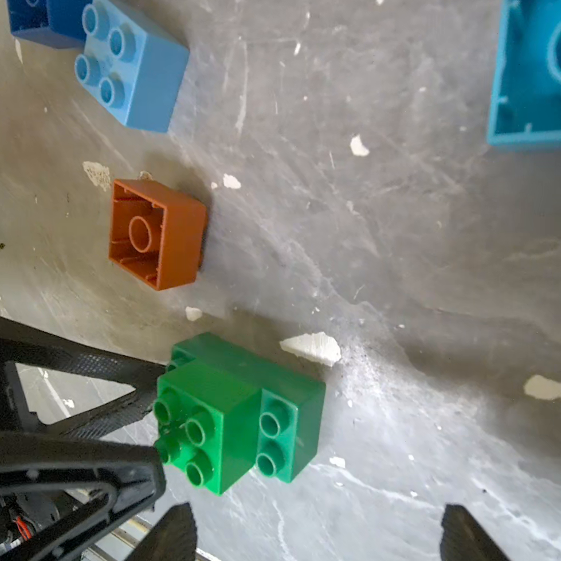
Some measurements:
What's the forward offset of the green square lego brick at (207, 405) from the fingertips along the tool axis? Answer in cm. Use a full sentence.
Moving straight along its axis, the tool tip reaches the level of the green square lego brick at (207, 405) after 3.5 cm.
You're trying to reach the green square lego brick at (207, 405). Move left or right? Use a full sentence.
Compared with the jaws, the green square lego brick at (207, 405) is off to the left.
